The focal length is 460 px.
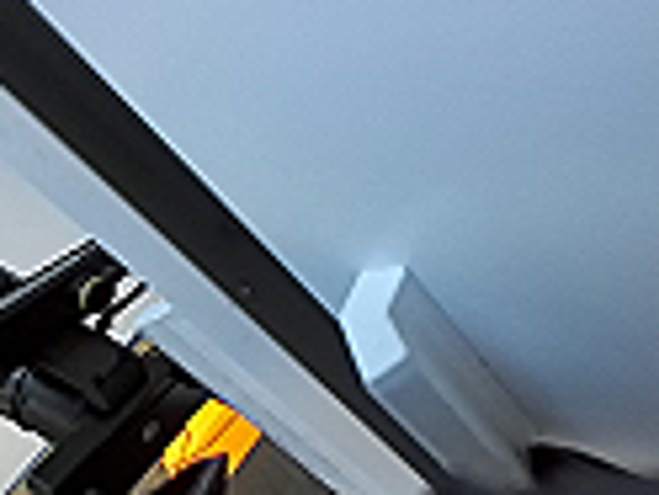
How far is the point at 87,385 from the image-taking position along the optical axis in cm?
20.5

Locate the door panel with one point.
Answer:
[470, 141]

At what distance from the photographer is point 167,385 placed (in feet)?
0.739

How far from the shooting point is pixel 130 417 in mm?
209

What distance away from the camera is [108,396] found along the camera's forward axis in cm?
20.7

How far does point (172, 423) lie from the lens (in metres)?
0.228

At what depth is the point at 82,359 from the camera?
20.9 centimetres
